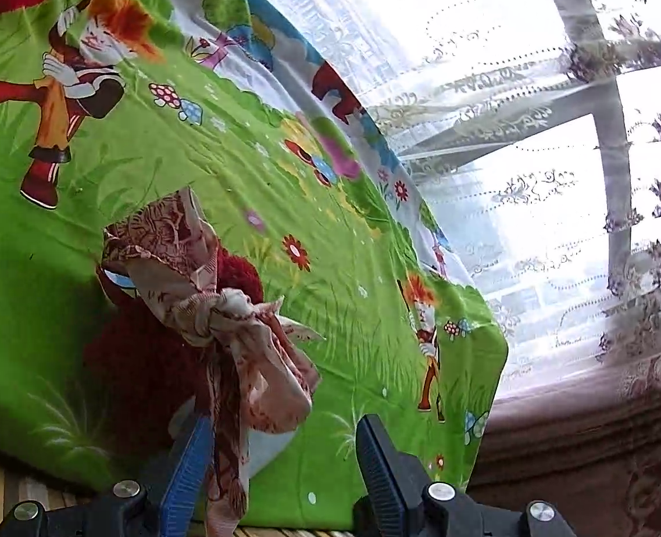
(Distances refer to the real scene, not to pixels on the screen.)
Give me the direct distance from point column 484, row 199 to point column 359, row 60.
approx. 404 mm
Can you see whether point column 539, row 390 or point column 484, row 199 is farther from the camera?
point column 539, row 390
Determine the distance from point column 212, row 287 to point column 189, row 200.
approx. 44 mm
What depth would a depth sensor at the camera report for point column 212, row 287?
approx. 159 mm
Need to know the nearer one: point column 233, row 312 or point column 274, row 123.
point column 233, row 312
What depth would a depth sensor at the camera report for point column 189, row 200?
approx. 160 mm
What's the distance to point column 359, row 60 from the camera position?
approx. 561 mm
